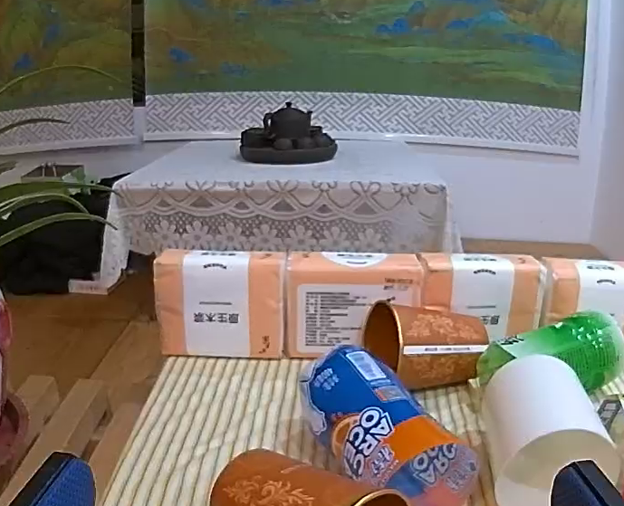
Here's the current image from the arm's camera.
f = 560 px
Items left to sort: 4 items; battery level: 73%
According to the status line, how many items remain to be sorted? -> 4 items
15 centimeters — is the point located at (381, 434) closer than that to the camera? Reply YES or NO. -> NO
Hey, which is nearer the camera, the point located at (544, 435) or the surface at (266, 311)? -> point located at (544, 435)
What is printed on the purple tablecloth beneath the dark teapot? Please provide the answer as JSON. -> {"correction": "The tablecloth beneath the dark teapot is white, not purple.", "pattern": "lace-like design"}
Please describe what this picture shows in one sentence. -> The picture shows several packages and containers lying on a striped mat, with a dark tea set on a cloth-covered table and a landscape painting in the background.
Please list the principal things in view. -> Orange-and-white packs, brown cups, blue-and-orange package, green item, white cylinder, tea set, table, painting, green leaves
